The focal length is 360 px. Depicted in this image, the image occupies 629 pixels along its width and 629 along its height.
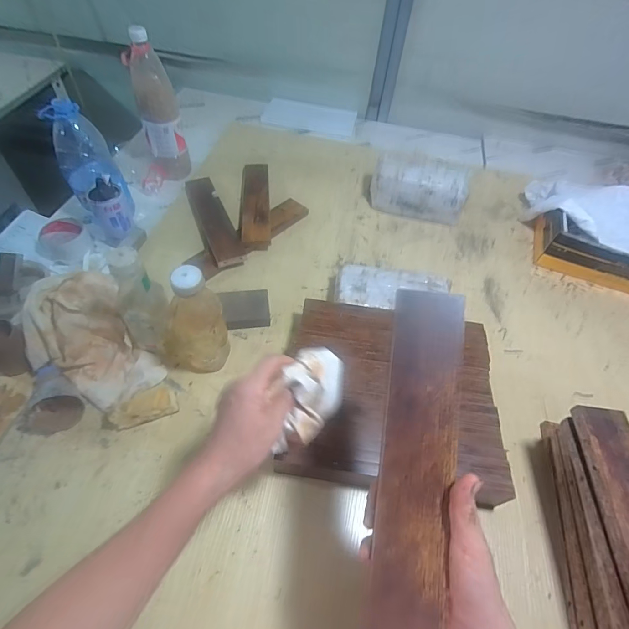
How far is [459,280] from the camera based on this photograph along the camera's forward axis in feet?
2.521

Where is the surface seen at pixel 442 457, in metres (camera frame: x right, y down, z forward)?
(0.105, 0.117, 0.299)

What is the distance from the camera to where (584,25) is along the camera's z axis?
102.3 cm

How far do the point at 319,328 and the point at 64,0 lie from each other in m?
1.303

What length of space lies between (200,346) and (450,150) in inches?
39.38

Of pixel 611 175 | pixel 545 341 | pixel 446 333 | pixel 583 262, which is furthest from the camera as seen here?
pixel 611 175

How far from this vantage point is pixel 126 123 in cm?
150.2

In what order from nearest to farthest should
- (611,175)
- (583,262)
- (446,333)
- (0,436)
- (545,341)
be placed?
(446,333) → (0,436) → (545,341) → (583,262) → (611,175)

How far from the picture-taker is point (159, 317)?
0.556 m

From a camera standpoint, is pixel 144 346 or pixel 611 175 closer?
pixel 144 346

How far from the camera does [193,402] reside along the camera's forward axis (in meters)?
0.577

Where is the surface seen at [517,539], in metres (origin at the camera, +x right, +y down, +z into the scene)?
(0.272, 0.302, 0.488)

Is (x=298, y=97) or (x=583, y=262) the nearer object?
(x=583, y=262)

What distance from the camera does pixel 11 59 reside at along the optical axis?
116.3cm

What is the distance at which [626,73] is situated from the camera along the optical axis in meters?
1.063

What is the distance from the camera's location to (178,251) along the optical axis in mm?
768

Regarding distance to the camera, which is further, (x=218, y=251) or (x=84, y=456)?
(x=218, y=251)

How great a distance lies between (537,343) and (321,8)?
1.123 m

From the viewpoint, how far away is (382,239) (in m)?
0.840

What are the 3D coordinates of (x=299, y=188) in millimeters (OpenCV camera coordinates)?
(-39, -317, 919)

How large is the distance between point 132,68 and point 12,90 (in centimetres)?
65.1

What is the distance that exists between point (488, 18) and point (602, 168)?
1.891ft

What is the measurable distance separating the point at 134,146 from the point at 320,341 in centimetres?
80.9
